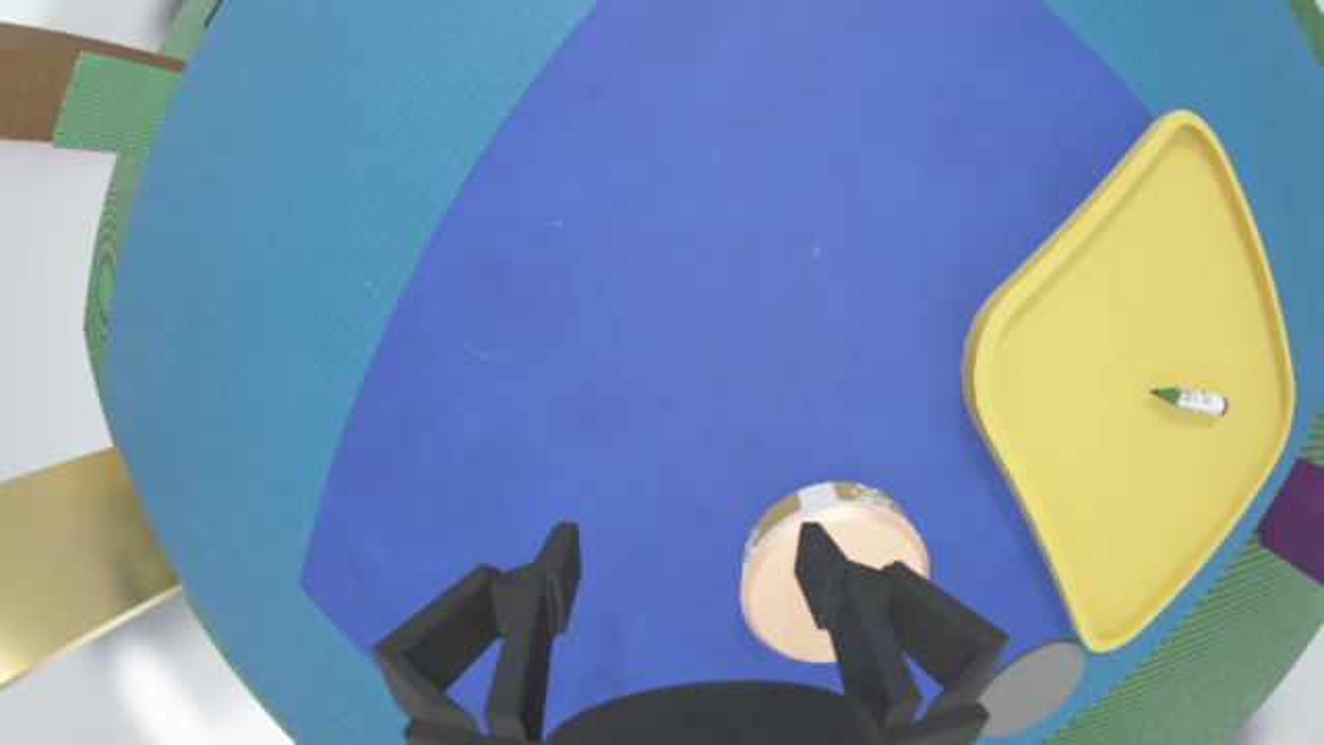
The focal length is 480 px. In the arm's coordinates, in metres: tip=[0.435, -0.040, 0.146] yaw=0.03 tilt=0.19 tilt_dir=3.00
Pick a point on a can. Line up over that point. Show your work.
Can: at (774, 553)
Where the gripper would land: (707, 486)
Offset right in the image ≈ 0.032 m
Offset up in the image ≈ -0.014 m
Image right, in the arm's axes = (cos(yaw), sin(yaw)) = (cos(0.03), sin(0.03)) = (1.000, 0.030)
Image up, in the arm's axes = (-sin(yaw), cos(yaw)) = (-0.030, 1.000)
Move = offset right · image right + offset up · image up = 0.032 · (1.000, 0.030) + (-0.014) · (-0.030, 1.000) = (0.032, -0.013) m
Target = tip + move = (0.435, -0.040) + (0.032, -0.013) = (0.467, -0.053) m
Length of the move = √(0.032² + (-0.013)²) = 0.035 m
Lined up already (within 0.02 m)? 0.035 ≥ 0.02, so no
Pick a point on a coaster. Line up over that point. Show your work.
Coaster: at (1031, 686)
Where the gripper would land: (707, 486)
Offset right in the image ≈ 0.224 m
Offset up in the image ≈ -0.143 m
Image right, in the arm's axes = (cos(yaw), sin(yaw)) = (cos(0.03), sin(0.03)) = (1.000, 0.030)
Image up, in the arm's axes = (-sin(yaw), cos(yaw)) = (-0.030, 1.000)
Move = offset right · image right + offset up · image up = 0.224 · (1.000, 0.030) + (-0.143) · (-0.030, 1.000) = (0.228, -0.136) m
Target = tip + move = (0.435, -0.040) + (0.228, -0.136) = (0.663, -0.176) m
Length of the move = √(0.228² + (-0.136)²) = 0.265 m
Lined up already (within 0.02 m)? 0.265 ≥ 0.02, so no
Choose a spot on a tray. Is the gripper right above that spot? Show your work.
Tray: at (1109, 369)
Where the gripper would land: (707, 486)
Offset right in the image ≈ 0.211 m
Offset up in the image ≈ 0.064 m
Image right, in the arm's axes = (cos(yaw), sin(yaw)) = (cos(0.03), sin(0.03)) = (1.000, 0.030)
Image up, in the arm's axes = (-sin(yaw), cos(yaw)) = (-0.030, 1.000)
Move = offset right · image right + offset up · image up = 0.211 · (1.000, 0.030) + 0.064 · (-0.030, 1.000) = (0.209, 0.070) m
Target = tip + move = (0.435, -0.040) + (0.209, 0.070) = (0.644, 0.030) m
Length of the move = √(0.209² + 0.070²) = 0.220 m
Lined up (within 0.02 m)? 0.220 ≥ 0.02, so no
